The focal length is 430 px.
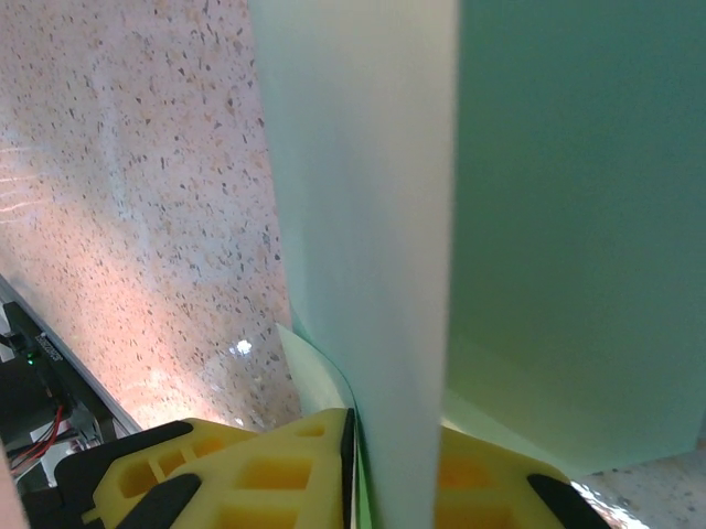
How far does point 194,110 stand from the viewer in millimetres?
127

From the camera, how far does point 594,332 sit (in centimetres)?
7.5

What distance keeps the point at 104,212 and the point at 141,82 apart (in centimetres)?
8.1

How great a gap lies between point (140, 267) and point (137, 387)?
100 mm

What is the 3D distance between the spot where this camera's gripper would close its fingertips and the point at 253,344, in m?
0.068

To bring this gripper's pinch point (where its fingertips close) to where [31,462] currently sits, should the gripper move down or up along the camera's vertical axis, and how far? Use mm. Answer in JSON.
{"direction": "down", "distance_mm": 125}

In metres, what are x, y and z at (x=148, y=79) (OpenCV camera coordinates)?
(-0.066, -0.061, 0.138)

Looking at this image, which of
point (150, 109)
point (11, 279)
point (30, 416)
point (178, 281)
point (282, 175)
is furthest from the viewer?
point (11, 279)

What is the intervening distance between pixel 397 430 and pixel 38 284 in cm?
36.4

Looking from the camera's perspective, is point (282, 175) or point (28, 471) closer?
point (282, 175)

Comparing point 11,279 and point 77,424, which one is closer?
point 77,424

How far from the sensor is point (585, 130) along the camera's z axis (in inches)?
2.61

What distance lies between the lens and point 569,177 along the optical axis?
70 mm

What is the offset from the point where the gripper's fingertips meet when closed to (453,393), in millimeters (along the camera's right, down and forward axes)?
(21, -6, 6)

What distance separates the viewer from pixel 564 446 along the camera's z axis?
8.6 centimetres

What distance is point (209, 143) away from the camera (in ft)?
0.419

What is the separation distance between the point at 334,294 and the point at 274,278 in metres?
0.023

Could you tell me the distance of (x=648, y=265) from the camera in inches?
2.61

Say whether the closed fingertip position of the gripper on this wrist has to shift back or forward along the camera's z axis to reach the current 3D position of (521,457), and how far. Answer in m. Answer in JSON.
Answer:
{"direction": "back", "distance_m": 0.027}

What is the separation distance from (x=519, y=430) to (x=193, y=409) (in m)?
0.163

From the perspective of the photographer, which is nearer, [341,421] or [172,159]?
[341,421]

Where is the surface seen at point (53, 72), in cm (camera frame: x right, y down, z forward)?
(-13.0, -8.5, 18.4)

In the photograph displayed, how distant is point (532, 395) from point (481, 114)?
5.5 centimetres

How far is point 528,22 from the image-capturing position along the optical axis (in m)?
0.066

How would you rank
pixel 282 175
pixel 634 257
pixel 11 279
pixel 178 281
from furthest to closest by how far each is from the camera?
pixel 11 279 → pixel 178 281 → pixel 282 175 → pixel 634 257

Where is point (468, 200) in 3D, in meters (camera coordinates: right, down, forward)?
(0.022, -0.013, 0.083)

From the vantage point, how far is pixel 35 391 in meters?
0.342
